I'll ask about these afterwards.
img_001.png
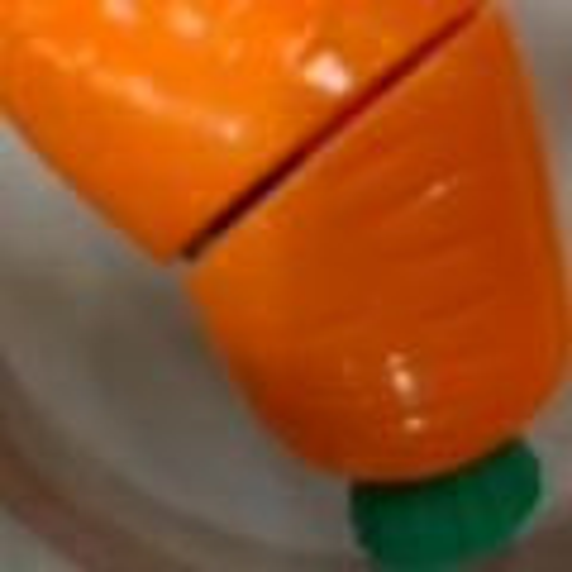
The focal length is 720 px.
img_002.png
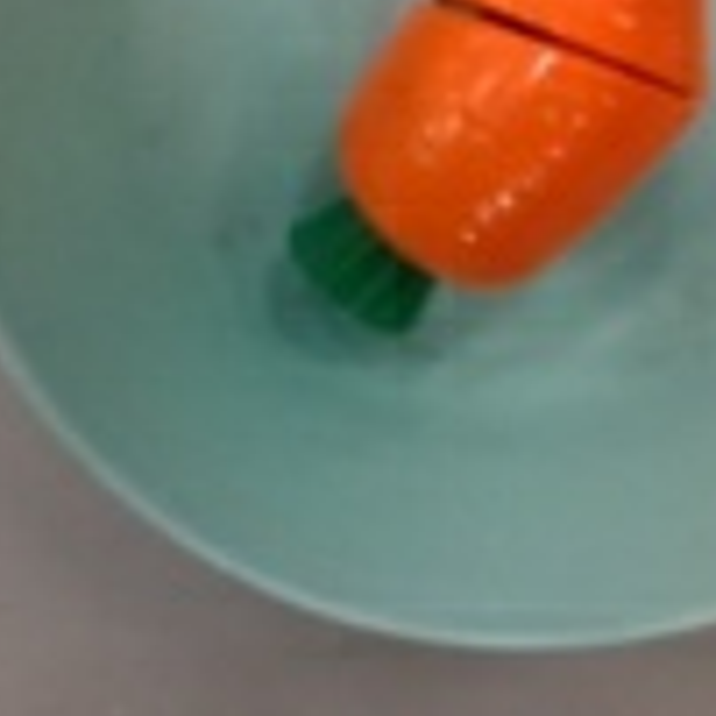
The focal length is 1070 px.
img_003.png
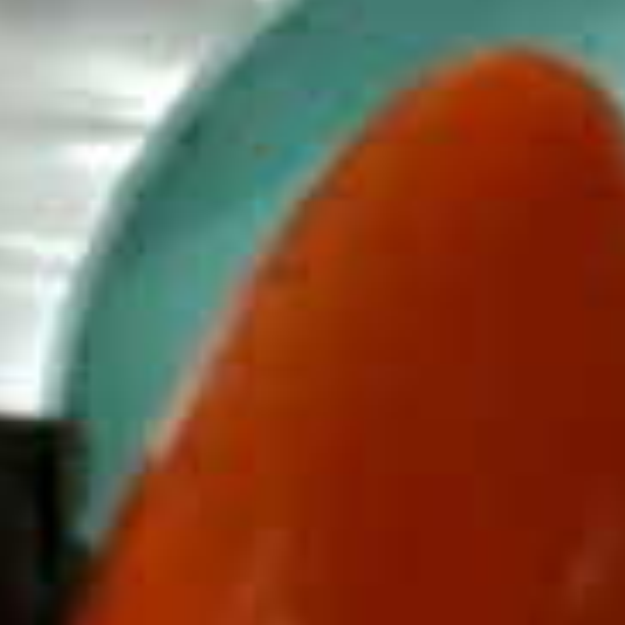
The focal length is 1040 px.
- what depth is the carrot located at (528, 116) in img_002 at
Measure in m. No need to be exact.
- About 0.12 metres from the camera.
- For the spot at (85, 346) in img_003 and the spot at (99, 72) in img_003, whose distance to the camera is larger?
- The spot at (99, 72) in img_003, by depth.
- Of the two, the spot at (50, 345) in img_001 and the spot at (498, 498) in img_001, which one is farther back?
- The spot at (50, 345) in img_001.
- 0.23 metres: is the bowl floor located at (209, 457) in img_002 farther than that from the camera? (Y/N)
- N.
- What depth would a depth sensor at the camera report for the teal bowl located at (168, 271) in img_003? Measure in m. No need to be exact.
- The camera is 0.11 metres from the teal bowl located at (168, 271) in img_003.
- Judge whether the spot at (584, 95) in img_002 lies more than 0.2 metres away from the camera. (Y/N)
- N.
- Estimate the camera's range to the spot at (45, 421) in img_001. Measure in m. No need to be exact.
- Maybe 0.09 metres.
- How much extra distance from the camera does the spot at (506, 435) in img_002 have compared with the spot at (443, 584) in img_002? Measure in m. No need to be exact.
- Around 0.02 metres, I think.
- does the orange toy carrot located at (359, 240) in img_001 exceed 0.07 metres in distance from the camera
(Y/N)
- N.
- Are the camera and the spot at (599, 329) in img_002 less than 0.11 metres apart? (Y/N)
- N.
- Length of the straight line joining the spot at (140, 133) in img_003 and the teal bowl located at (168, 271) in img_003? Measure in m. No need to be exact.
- They're about 0.04 metres apart.
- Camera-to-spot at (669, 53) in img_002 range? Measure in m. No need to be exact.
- 0.12 metres from the camera.
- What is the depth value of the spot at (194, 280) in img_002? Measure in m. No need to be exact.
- I'd say 0.15 metres.
